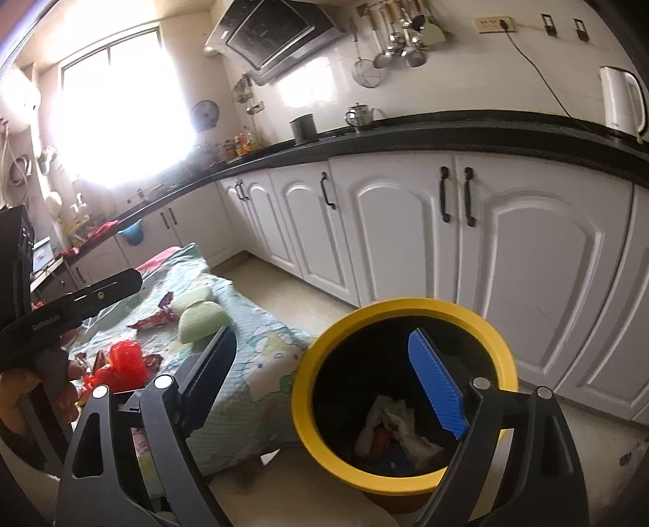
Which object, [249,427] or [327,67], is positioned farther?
[327,67]

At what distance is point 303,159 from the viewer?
0.78m

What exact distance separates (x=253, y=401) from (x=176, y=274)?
45.3 cm

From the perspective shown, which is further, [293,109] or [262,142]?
[262,142]

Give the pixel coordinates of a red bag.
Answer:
(126, 365)

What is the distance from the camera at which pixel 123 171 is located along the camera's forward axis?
1522 mm

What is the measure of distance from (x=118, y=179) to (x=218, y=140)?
100.9 centimetres

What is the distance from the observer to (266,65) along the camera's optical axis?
4.077ft

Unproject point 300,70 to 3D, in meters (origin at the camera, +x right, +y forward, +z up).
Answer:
(-0.137, 1.204, 1.230)

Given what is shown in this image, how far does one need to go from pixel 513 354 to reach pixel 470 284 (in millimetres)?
250

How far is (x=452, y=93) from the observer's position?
2.387 ft

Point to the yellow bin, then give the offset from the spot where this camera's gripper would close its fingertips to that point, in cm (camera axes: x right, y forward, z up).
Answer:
(406, 312), offset (12.4, 22.4, -3.3)

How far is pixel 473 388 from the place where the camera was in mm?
66

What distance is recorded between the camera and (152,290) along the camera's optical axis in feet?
1.71

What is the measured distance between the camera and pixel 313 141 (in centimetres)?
120.9

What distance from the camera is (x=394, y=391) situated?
420mm

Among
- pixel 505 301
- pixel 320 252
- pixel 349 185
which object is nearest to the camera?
pixel 505 301

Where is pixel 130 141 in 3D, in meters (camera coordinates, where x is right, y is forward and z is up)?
(-1.685, 1.486, 1.092)

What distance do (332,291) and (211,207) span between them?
1.13m
